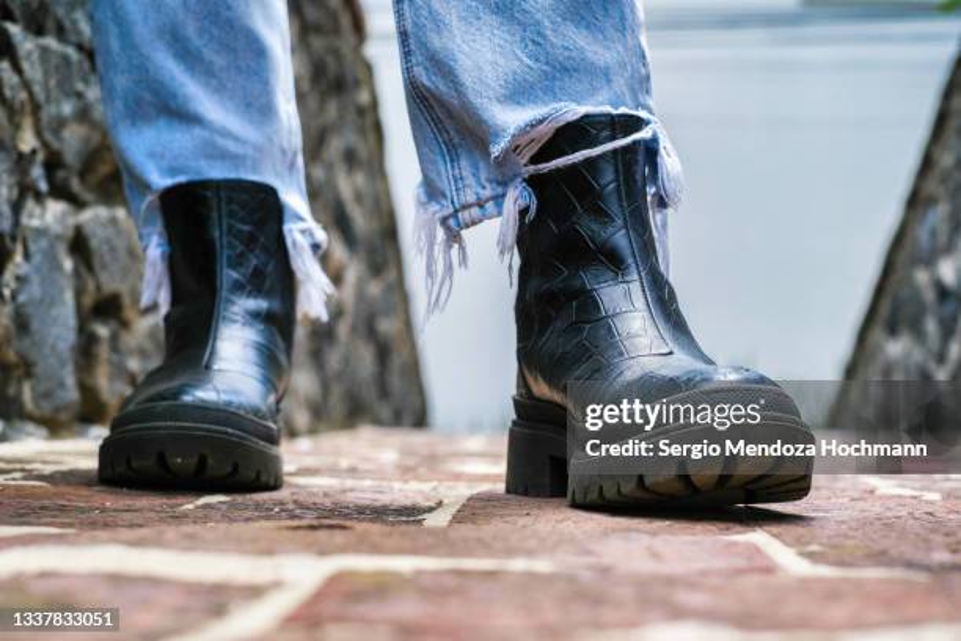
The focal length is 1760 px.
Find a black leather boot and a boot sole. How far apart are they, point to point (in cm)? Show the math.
Black leather boot: pixel (621, 341), depth: about 107.9 cm
Boot sole: pixel (660, 486), depth: about 99.4 cm
Gap in the image plane: about 8.2 cm
Depth gap = 107.9 - 99.4 = 8.5 cm
Total distance = sqrt(gap in the image plane^2 + depth gap^2) = sqrt(8.2^2 + 8.5^2) = 11.8 cm
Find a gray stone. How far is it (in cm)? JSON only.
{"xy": [47, 315], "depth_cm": 168.6}
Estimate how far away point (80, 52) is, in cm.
181.7
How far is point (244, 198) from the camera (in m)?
1.324
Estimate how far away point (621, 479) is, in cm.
101.2
